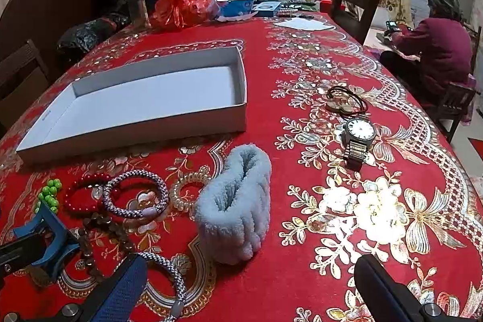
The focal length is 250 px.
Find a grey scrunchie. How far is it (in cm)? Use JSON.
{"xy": [235, 208], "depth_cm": 14.2}
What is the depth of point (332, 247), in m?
0.17
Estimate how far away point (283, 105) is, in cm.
29.9
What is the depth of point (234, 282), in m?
0.16
